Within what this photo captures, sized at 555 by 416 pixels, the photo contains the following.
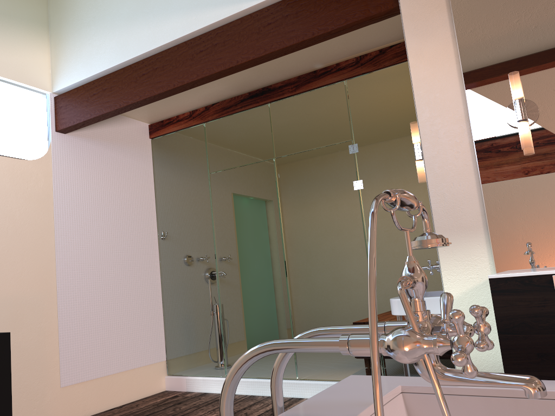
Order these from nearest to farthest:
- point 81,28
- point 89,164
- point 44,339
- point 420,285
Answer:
point 420,285 → point 44,339 → point 81,28 → point 89,164

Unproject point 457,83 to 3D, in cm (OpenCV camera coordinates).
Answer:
(83, -67, 222)

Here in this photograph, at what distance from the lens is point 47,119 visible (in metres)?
3.76

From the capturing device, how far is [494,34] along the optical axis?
2.15 meters

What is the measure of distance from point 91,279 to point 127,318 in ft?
1.60

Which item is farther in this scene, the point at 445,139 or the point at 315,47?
the point at 315,47

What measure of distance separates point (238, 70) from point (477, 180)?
1.61 metres

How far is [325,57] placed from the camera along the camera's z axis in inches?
143

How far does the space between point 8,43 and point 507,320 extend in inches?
150

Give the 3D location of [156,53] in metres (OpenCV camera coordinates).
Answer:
(-0.84, -1.21, 3.35)

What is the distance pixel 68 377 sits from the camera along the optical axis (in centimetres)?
356

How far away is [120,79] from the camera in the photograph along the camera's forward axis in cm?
344

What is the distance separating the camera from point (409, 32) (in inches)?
93.4

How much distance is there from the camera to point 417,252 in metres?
3.28

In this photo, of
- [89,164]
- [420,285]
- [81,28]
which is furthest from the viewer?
[89,164]

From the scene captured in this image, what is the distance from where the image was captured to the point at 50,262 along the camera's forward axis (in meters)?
3.56

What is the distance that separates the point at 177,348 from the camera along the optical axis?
4.35 m

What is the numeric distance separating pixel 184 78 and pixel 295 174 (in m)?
1.16

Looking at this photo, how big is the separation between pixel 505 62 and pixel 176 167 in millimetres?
3062

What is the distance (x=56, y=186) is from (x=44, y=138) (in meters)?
0.40

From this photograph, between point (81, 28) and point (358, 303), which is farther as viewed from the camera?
point (81, 28)

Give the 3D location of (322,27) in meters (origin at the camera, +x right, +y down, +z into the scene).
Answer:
(0.25, -1.10, 2.64)

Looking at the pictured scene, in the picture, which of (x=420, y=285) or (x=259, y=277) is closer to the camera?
(x=420, y=285)
